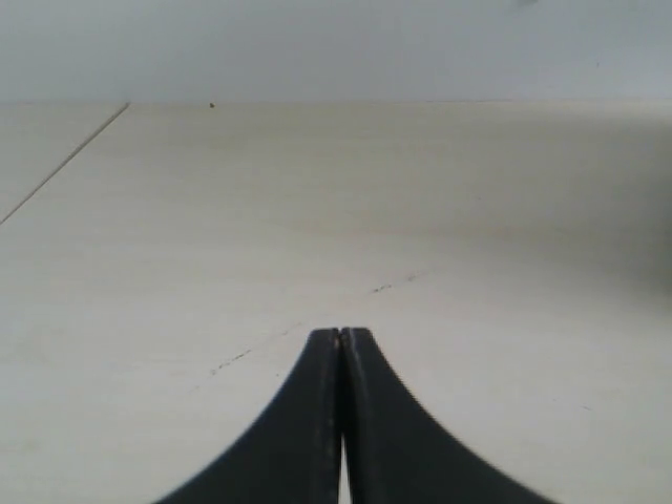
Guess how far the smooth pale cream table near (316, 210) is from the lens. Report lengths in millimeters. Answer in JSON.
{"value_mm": 469}

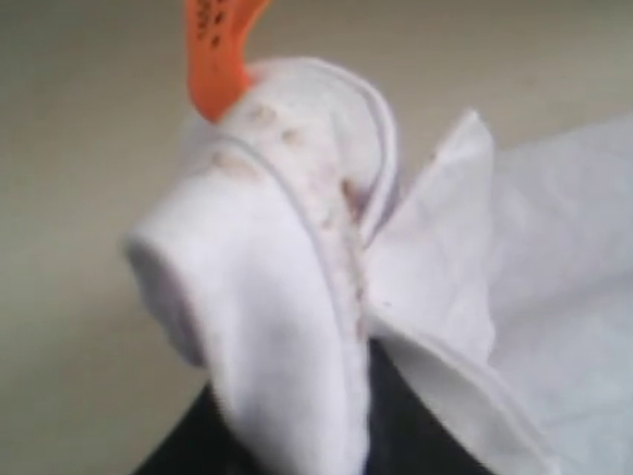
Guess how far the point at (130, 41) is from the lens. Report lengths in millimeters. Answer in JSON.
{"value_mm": 452}

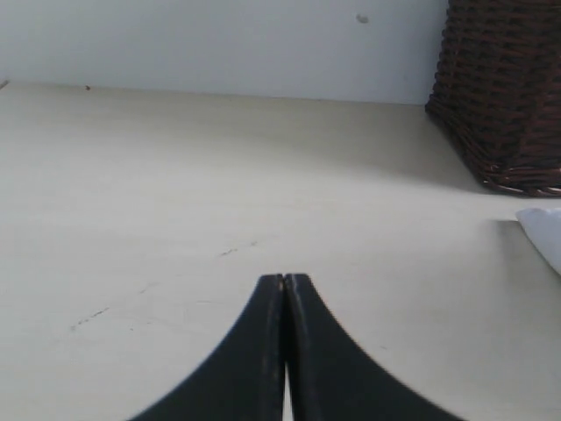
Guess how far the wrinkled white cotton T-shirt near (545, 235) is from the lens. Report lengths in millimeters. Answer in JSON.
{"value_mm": 417}

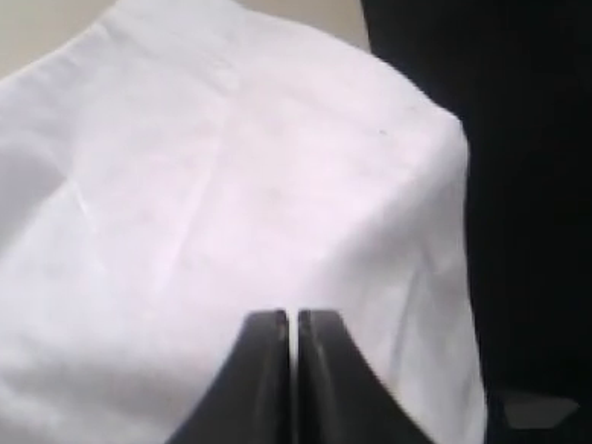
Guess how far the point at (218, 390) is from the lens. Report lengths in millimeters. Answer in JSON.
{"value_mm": 92}

